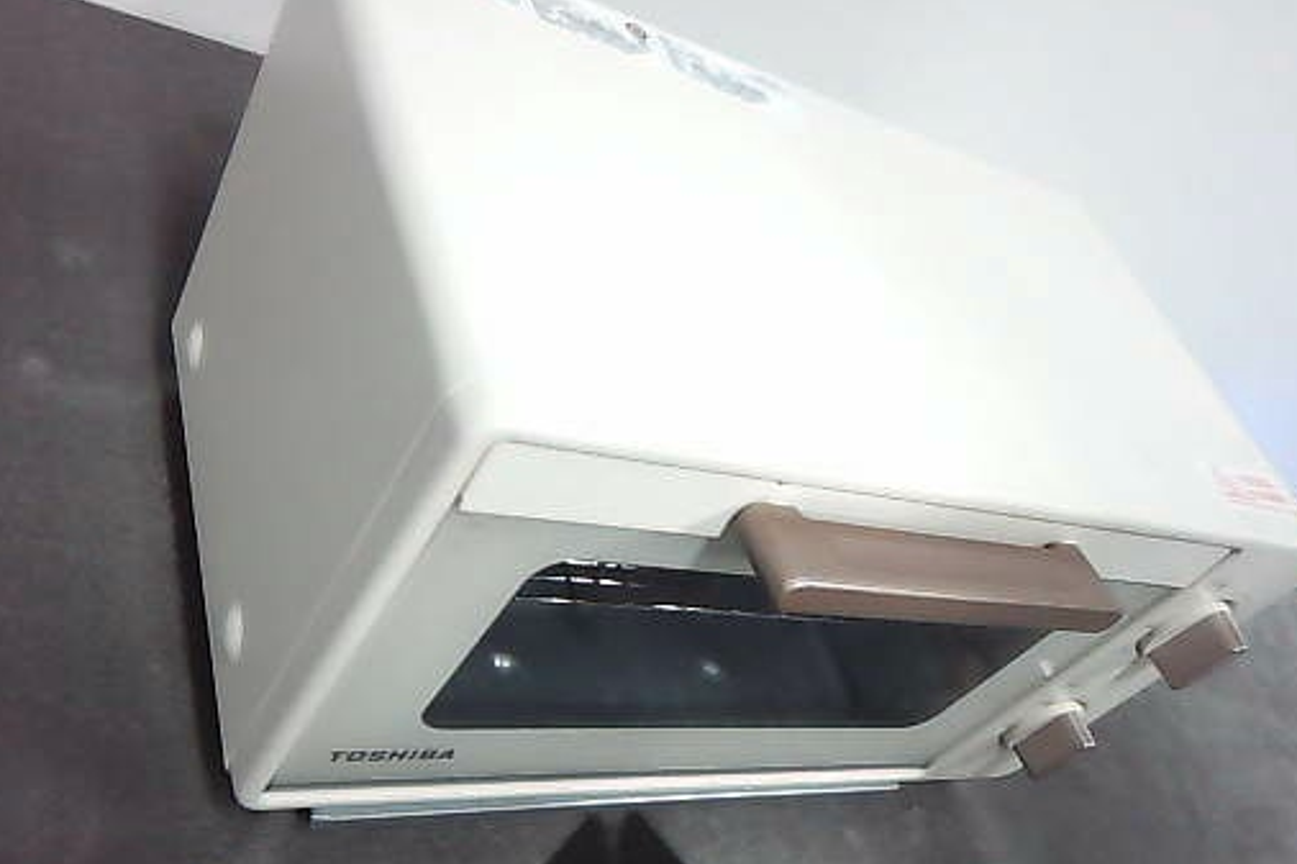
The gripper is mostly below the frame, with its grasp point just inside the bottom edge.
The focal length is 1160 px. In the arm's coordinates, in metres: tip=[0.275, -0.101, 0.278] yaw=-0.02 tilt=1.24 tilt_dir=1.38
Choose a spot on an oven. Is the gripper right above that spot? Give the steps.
Oven: at (752, 285)
Spot straight below the gripper: below the picture
Error right in the picture ≈ 0.057 m
Error up in the picture ≈ 0.221 m
Picture right, in the arm's axes = (cos(yaw), sin(yaw)) = (cos(-0.02), sin(-0.02)) = (1.000, -0.020)
Picture up, in the arm's axes = (-sin(yaw), cos(yaw)) = (0.020, 1.000)
Move = error right · picture right + error up · picture up = 0.057 · (1.000, -0.020) + 0.221 · (0.020, 1.000) = (0.061, 0.220) m
Target = tip + move = (0.275, -0.101) + (0.061, 0.220) = (0.336, 0.119) m
Length of the move = √(0.061² + 0.220²) = 0.228 m
Lined up (within 0.02 m)? 0.228 ≥ 0.02, so no
